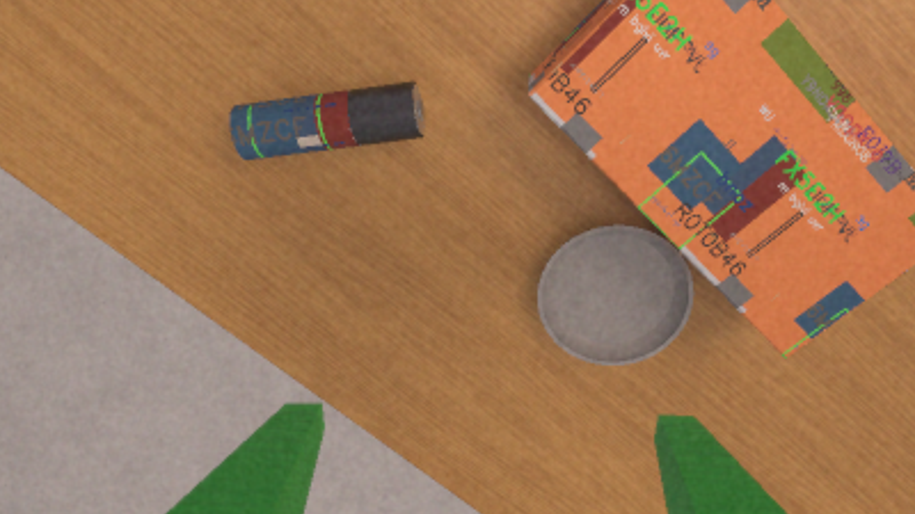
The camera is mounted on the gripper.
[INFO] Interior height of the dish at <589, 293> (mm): 8
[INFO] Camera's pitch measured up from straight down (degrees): 23
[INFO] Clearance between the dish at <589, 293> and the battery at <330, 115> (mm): 69
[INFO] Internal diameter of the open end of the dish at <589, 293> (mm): 60
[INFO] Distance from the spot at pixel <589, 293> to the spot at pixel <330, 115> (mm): 127
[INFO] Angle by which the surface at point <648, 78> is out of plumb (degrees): 90
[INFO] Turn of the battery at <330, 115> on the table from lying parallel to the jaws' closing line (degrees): 10
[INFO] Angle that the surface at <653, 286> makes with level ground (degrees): 0
